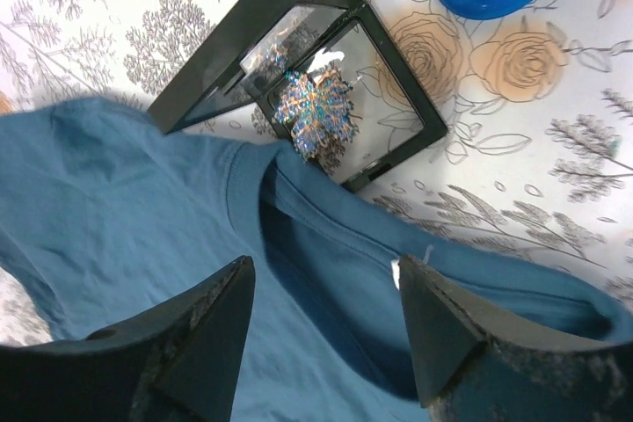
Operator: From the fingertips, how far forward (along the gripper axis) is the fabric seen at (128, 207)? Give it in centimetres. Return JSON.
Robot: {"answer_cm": 8.8}
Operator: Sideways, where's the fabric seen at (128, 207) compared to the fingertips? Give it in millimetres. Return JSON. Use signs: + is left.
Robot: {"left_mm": 135}
